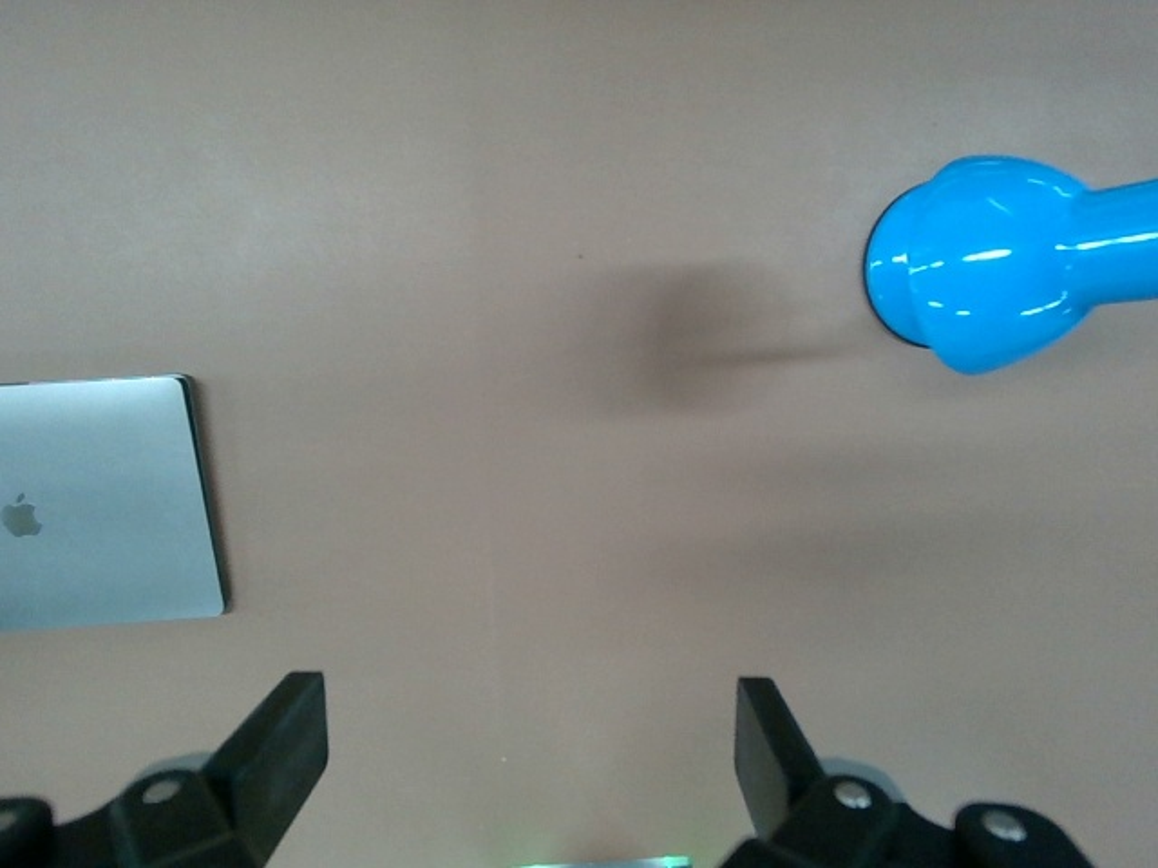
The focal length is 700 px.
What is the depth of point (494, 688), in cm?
64.2
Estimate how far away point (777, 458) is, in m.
0.619
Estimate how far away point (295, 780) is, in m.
0.135
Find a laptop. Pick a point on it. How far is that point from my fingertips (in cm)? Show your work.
Where the fingertips would meet: at (537, 691), depth ≈ 16.4 cm
Laptop: at (105, 523), depth ≈ 58.6 cm
Forward = object depth − fingertip depth = 58.6 − 16.4 = 42.2 cm
Right of the fingertips ≈ -39.2 cm
Down from the fingertips ≈ 1.4 cm
Straight-line distance = √(forward² + right² + down²) = √(42.2² + (-39.2)² + 1.4²) = 57.6 cm
